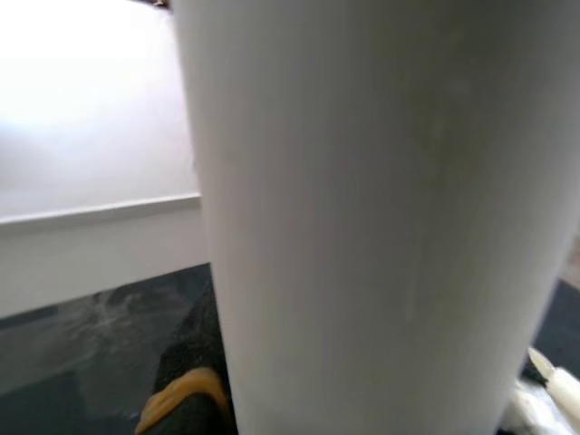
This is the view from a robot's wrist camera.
Relative to the camera, is pixel (94, 402) farther off than pixel (260, 126)?
Answer:
yes
